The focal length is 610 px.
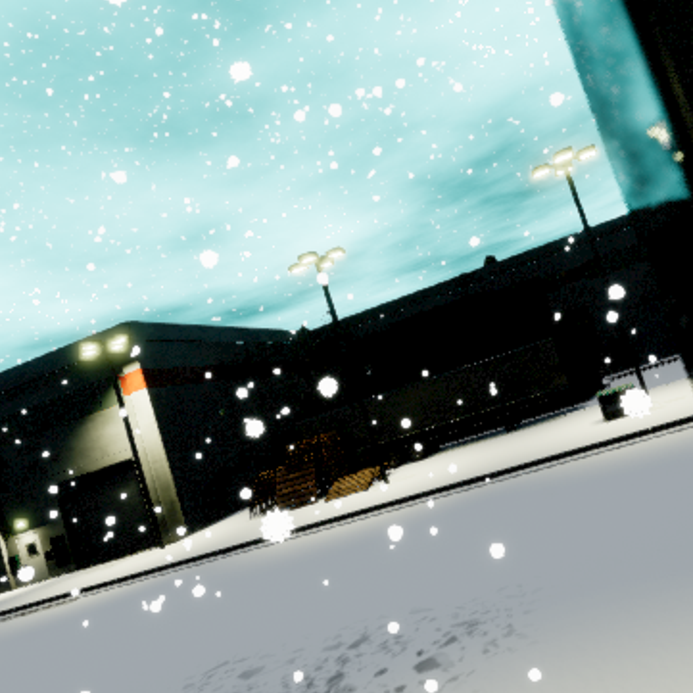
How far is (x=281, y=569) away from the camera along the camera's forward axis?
16.9 m

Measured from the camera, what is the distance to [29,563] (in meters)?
34.0

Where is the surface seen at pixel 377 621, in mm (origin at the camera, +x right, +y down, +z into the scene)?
(543, 4560, 10184)

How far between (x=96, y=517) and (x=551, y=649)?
30.2 meters

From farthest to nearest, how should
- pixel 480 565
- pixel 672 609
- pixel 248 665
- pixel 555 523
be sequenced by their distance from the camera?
pixel 555 523 → pixel 480 565 → pixel 248 665 → pixel 672 609

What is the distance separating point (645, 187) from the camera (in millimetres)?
310

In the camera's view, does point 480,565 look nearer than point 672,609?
No

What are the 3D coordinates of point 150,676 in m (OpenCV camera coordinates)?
(-3.48, 5.99, 11.55)

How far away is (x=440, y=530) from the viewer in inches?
589

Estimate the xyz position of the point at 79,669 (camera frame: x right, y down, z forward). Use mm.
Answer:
(-5653, 6945, 13864)

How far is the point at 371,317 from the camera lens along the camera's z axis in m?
50.2

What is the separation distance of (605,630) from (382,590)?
5.45m

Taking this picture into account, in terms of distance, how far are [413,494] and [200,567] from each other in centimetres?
792

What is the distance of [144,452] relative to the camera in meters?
31.4

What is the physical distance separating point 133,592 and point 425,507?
34.3 ft

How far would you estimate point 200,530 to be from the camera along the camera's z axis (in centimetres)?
3120

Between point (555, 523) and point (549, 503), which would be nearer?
point (555, 523)

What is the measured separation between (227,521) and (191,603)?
49.9 feet

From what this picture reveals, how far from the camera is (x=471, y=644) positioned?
8.01m

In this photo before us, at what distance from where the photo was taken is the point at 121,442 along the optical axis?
105 feet

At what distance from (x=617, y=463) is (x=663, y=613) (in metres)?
9.29

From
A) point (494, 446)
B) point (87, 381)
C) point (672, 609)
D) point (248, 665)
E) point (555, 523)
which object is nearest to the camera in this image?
point (672, 609)
